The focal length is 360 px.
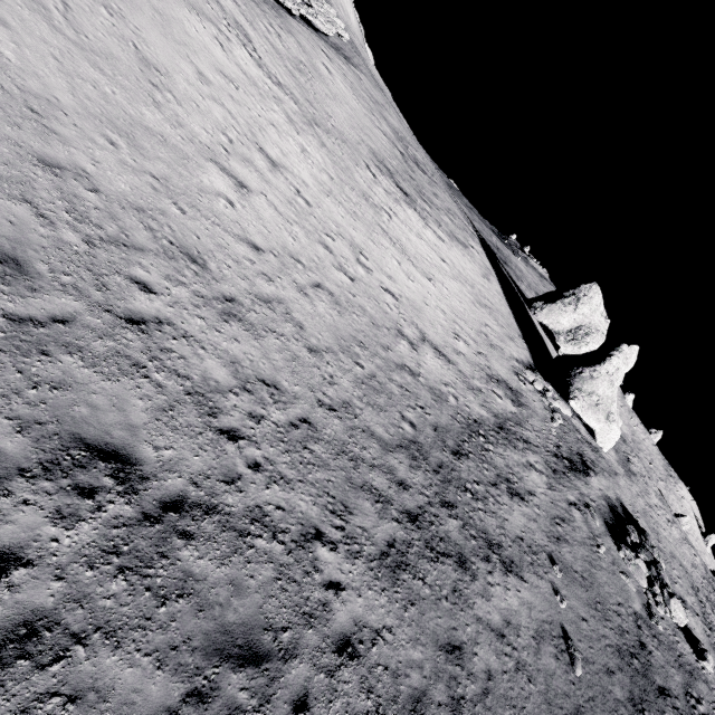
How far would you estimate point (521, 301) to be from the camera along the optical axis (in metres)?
36.5

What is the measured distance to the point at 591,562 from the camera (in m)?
16.2

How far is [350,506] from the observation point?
957cm

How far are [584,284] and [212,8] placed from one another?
3593 centimetres

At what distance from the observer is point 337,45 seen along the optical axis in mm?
33312

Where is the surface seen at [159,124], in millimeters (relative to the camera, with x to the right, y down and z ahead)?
(-6331, -7437, 11414)

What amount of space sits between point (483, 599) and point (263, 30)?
92.9 feet

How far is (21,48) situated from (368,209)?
47.6 feet

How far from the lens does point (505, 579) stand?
12.1m

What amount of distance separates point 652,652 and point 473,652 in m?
11.6

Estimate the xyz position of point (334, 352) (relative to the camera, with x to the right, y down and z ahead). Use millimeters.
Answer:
(-813, -179, 12695)

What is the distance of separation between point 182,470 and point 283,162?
46.4 ft

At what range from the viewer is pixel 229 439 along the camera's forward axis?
27.0 ft

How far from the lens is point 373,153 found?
2470 cm

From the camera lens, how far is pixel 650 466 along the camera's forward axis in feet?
223

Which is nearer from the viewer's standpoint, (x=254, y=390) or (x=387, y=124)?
(x=254, y=390)

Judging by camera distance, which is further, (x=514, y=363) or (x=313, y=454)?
(x=514, y=363)

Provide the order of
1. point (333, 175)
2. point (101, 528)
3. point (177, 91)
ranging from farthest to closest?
point (333, 175), point (177, 91), point (101, 528)

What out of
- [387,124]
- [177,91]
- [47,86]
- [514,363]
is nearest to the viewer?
[47,86]

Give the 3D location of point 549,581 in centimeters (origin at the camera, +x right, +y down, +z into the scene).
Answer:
(727, 850, 1357)

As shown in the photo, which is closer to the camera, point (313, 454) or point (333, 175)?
point (313, 454)

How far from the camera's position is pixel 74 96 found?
9.43m

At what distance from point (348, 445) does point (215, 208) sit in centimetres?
875
